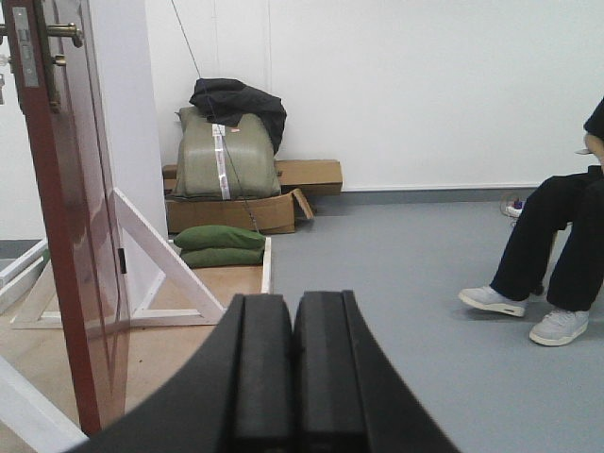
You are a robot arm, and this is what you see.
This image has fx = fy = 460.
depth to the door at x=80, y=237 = 97 centimetres
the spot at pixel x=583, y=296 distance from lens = 172 centimetres
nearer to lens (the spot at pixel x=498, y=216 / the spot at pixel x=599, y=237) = the spot at pixel x=599, y=237
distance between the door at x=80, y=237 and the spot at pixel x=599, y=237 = 166 centimetres
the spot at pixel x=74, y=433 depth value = 95 centimetres
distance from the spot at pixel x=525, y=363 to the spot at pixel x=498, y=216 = 167 centimetres
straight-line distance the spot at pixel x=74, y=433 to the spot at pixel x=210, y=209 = 188 centimetres
